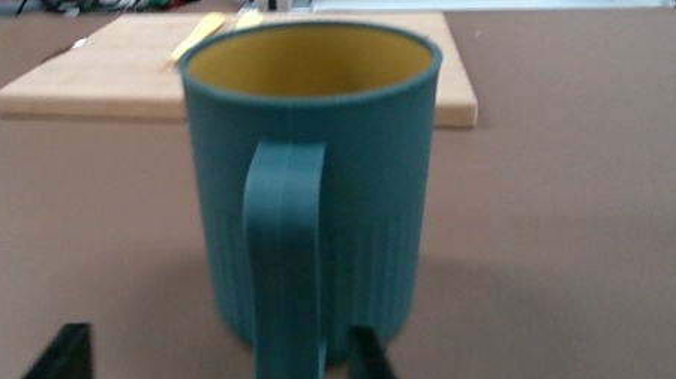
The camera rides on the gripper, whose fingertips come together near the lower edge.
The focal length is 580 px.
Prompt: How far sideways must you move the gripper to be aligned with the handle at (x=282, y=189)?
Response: 1.7 centimetres right or so.

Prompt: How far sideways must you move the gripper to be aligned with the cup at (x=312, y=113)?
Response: 2.5 centimetres right or so.

